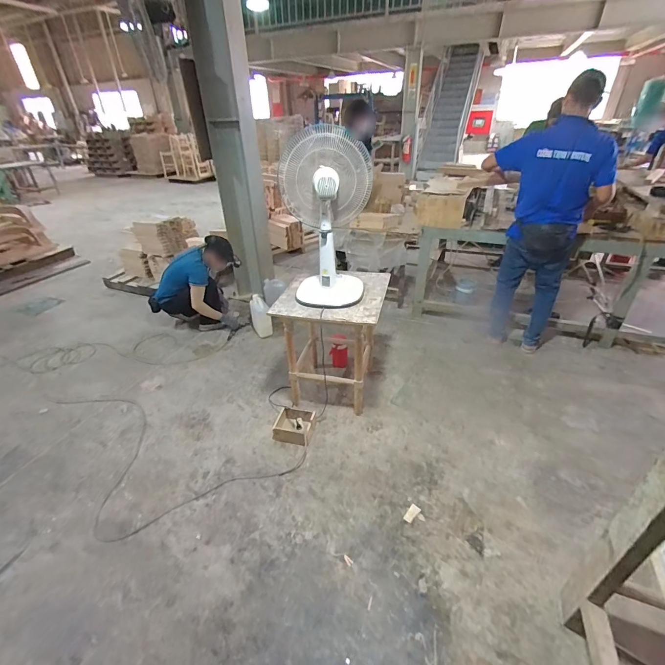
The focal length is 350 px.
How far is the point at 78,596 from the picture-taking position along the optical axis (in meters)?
1.34

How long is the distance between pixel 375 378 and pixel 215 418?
1006 mm

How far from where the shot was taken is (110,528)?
1536 millimetres

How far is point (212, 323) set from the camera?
279.9cm

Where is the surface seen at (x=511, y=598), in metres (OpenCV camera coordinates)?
(0.631, 0.939, 1.230)

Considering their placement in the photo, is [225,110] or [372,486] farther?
[225,110]

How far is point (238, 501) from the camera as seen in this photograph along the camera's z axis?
1.60 metres

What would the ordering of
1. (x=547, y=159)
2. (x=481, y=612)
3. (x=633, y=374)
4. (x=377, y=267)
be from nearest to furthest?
(x=481, y=612), (x=547, y=159), (x=633, y=374), (x=377, y=267)

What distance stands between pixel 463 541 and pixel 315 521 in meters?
0.61

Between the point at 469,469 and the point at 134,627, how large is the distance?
148.8cm

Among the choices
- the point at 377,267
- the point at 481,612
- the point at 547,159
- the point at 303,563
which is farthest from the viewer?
the point at 377,267

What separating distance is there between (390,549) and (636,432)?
4.668 ft

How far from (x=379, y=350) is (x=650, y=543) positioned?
170.2 centimetres

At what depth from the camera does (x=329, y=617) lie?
121.9cm

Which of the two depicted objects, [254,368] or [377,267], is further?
[377,267]

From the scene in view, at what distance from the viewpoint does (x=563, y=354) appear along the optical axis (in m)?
2.33

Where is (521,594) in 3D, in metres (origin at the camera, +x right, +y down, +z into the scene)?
(0.676, 0.934, 1.242)

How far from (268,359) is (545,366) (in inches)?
72.79

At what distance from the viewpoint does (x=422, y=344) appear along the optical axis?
8.092 feet

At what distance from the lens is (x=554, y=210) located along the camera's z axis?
1985mm

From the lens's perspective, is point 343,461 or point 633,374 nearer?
point 343,461

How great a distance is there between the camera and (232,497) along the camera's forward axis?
162.0cm

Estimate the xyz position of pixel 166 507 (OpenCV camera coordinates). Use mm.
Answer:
(-771, 812, 1619)
